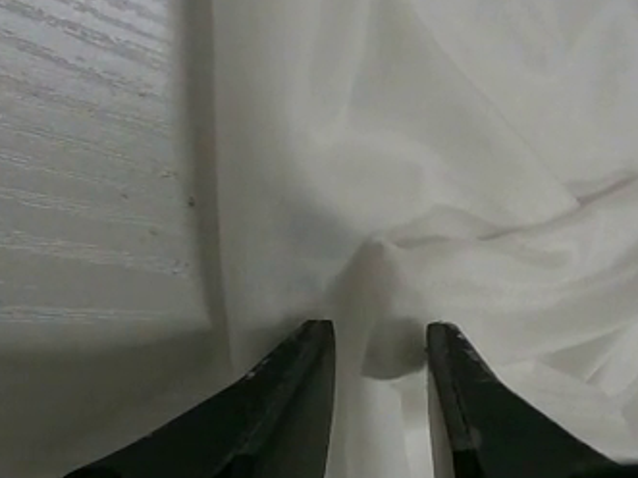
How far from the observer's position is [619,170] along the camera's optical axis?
0.733 feet

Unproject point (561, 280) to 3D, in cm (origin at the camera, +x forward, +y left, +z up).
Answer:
(20.3, -6.8, -1.2)

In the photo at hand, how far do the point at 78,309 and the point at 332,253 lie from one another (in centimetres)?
5.1

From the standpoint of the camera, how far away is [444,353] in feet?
0.392

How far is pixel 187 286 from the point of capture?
0.440 ft

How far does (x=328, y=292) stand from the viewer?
0.509 feet

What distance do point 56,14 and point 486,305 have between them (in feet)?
0.384

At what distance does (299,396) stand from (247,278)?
0.120 feet

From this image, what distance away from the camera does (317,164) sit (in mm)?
143

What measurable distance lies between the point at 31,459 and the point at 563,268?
0.462ft

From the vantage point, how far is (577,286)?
0.208 meters

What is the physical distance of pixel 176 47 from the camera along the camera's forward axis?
123 millimetres

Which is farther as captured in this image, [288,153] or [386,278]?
[386,278]

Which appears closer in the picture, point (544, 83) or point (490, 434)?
point (490, 434)

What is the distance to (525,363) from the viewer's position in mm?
201

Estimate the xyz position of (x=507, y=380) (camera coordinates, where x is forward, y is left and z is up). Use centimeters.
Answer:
(19.7, -5.1, -3.8)

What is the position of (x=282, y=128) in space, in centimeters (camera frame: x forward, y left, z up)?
(13.6, 0.6, 2.0)

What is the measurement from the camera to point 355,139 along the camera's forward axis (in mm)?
150

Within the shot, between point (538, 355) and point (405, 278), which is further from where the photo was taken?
point (538, 355)

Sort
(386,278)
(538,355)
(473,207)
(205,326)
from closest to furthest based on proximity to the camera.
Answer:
1. (205,326)
2. (386,278)
3. (473,207)
4. (538,355)

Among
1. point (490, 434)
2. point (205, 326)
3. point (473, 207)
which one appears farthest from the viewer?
point (473, 207)

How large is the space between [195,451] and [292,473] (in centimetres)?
2.3
